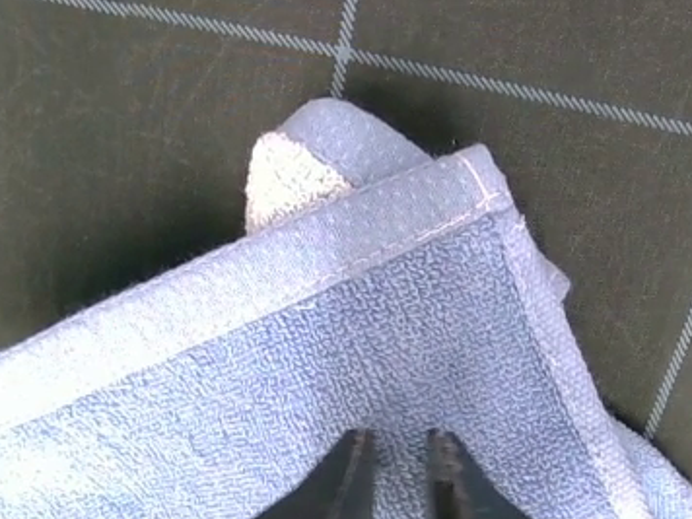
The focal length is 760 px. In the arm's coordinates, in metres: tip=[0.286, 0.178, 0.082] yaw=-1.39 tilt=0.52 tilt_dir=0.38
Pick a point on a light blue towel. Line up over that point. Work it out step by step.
Light blue towel: pixel (393, 306)
Where the gripper would land: (403, 419)
Offset right in the image ≈ -0.003 m
Offset up in the image ≈ 0.025 m
Image right, in the arm's axes = (cos(yaw), sin(yaw)) = (cos(-1.39), sin(-1.39)) = (0.180, -0.984)
Image up, in the arm's axes = (-sin(yaw), cos(yaw)) = (0.984, 0.180)
Move = offset right · image right + offset up · image up = -0.003 · (0.180, -0.984) + 0.025 · (0.984, 0.180) = (0.024, 0.007) m
Goal = tip + move = (0.286, 0.178) + (0.024, 0.007) = (0.310, 0.185) m
Length of the move = √(0.024² + 0.007²) = 0.025 m
Lined up before the move (within 0.02 m)? 0.025 ≥ 0.02, so no
